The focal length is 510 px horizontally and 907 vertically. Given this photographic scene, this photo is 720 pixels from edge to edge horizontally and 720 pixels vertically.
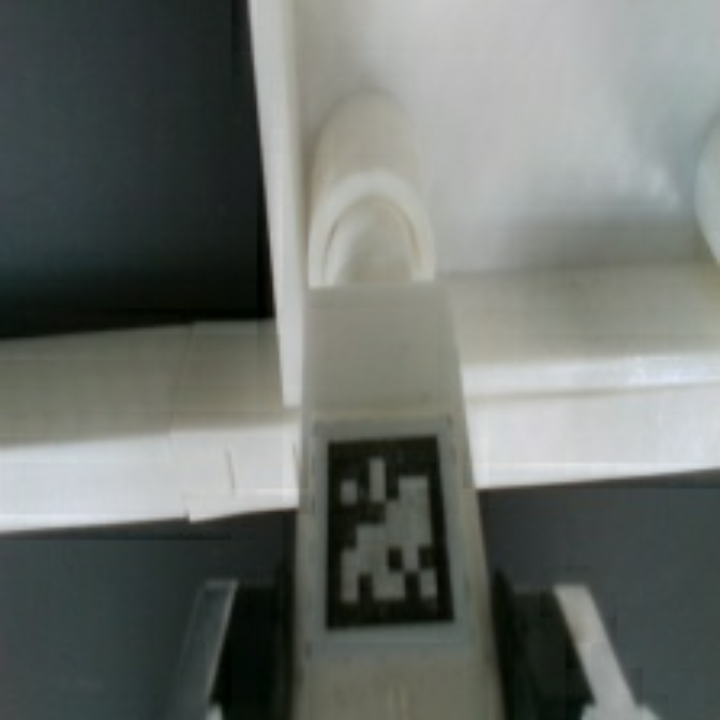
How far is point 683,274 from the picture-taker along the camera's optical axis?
0.16 metres

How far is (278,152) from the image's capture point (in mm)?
122

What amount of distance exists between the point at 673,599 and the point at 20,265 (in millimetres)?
274

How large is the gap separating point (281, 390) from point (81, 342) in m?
0.07

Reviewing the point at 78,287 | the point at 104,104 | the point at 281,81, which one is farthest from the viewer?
the point at 78,287

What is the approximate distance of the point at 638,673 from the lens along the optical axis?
0.838 feet

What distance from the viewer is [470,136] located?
0.493 ft

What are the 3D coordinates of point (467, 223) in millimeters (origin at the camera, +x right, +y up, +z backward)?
(32, 23, -160)

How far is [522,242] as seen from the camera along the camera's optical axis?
0.536 feet

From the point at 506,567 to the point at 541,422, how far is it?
0.08 metres

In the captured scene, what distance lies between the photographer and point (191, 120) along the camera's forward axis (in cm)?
14.7

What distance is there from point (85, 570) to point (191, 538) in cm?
4.8

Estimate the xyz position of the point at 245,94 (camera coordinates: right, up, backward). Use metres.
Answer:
(-0.034, 0.042, -0.145)

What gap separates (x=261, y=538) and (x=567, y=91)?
148mm

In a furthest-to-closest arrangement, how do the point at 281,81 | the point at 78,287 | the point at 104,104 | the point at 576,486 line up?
the point at 576,486
the point at 78,287
the point at 104,104
the point at 281,81

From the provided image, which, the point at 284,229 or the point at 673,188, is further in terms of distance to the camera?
the point at 673,188

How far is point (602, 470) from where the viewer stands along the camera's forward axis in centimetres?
16.3

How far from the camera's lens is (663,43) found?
0.465 feet

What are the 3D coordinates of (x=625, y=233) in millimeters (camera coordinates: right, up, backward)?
(83, 22, -163)

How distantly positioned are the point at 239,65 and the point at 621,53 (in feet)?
0.35

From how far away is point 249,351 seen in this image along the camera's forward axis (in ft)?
0.54

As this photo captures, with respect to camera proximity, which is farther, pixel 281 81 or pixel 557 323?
pixel 557 323

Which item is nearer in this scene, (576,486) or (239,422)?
(239,422)
